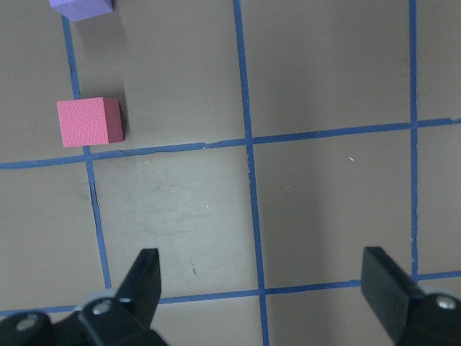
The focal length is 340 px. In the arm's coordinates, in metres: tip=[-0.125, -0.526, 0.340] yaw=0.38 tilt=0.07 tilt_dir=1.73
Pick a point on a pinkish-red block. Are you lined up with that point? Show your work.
Pinkish-red block: pixel (90, 122)
Where the gripper would land: (246, 165)
Offset right in the picture ≈ -0.201 m
Offset up in the picture ≈ 0.066 m
Picture right, in the arm's axes = (cos(yaw), sin(yaw)) = (cos(0.38), sin(0.38)) = (0.929, 0.371)
Picture up, in the arm's axes = (-sin(yaw), cos(yaw)) = (-0.371, 0.929)
Move = offset right × picture right + offset up × picture up = -0.201 × (0.929, 0.371) + 0.066 × (-0.371, 0.929) = (-0.211, -0.013) m
Target = tip + move = (-0.125, -0.526) + (-0.211, -0.013) = (-0.336, -0.539) m
Length of the move = √((-0.211)² + (-0.013)²) = 0.211 m
Lined up (within 0.02 m)? 0.211 ≥ 0.02, so no
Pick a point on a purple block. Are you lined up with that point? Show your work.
Purple block: pixel (75, 14)
Where the gripper would land: (246, 165)
Offset right in the picture ≈ -0.224 m
Offset up in the picture ≈ 0.209 m
Picture right, in the arm's axes = (cos(yaw), sin(yaw)) = (cos(0.38), sin(0.38)) = (0.929, 0.371)
Picture up, in the arm's axes = (-sin(yaw), cos(yaw)) = (-0.371, 0.929)
Move = offset right × picture right + offset up × picture up = -0.224 × (0.929, 0.371) + 0.209 × (-0.371, 0.929) = (-0.286, 0.111) m
Target = tip + move = (-0.125, -0.526) + (-0.286, 0.111) = (-0.411, -0.415) m
Length of the move = √((-0.286)² + 0.111²) = 0.307 m
Lined up (within 0.02 m)? 0.307 ≥ 0.02, so no
